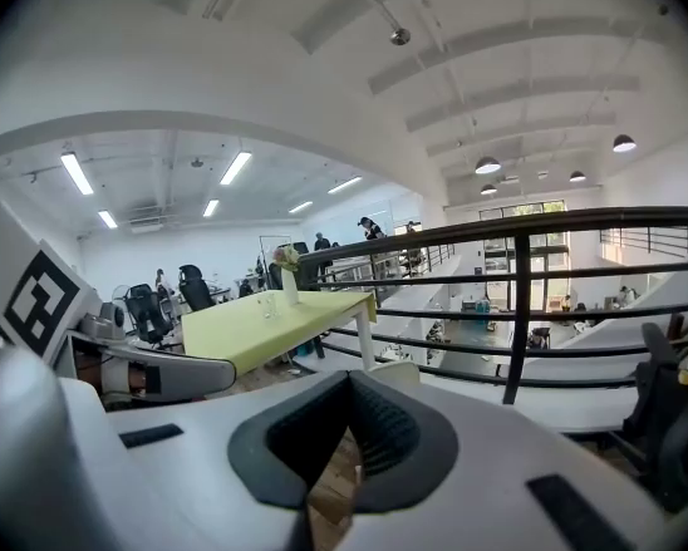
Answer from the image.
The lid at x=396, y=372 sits 0.5 metres from the camera.
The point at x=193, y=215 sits 5.0 metres from the camera.
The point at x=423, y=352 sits 3.5 metres from the camera.
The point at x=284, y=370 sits 1.6 metres from the camera.
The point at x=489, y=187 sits 4.7 metres from the camera.
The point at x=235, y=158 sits 2.6 metres from the camera.
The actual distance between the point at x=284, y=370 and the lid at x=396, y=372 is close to 1.4 metres.
